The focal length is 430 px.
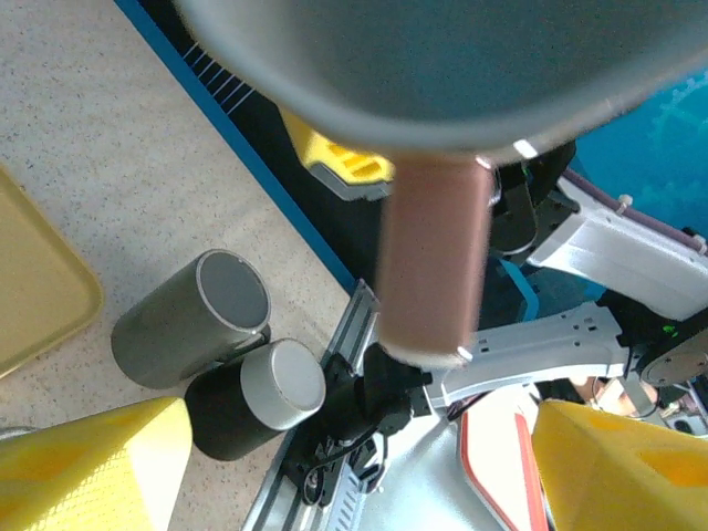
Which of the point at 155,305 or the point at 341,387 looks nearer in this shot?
the point at 155,305

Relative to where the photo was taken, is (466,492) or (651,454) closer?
(651,454)

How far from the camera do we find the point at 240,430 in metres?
0.357

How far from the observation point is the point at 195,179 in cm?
55.5

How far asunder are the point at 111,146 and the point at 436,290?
510 millimetres

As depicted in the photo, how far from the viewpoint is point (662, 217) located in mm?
631

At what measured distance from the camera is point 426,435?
0.695m

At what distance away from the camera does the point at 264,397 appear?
343mm

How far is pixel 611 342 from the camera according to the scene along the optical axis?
0.403 meters

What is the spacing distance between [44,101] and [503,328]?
52.2 cm

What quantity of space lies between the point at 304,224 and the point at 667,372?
54.0 centimetres

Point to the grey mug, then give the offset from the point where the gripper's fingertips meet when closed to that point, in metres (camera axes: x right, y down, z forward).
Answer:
[194, 321], offset (-0.119, 0.007, 0.223)

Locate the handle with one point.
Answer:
(431, 254)

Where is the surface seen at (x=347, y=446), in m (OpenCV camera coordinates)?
(-0.007, 0.208, 0.492)

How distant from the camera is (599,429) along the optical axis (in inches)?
2.93

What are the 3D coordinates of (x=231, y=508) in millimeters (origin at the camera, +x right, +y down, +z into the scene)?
(-106, 210, 369)

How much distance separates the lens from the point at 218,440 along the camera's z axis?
14.37 inches

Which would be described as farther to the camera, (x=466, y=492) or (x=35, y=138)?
(x=466, y=492)

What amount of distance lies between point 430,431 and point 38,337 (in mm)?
583
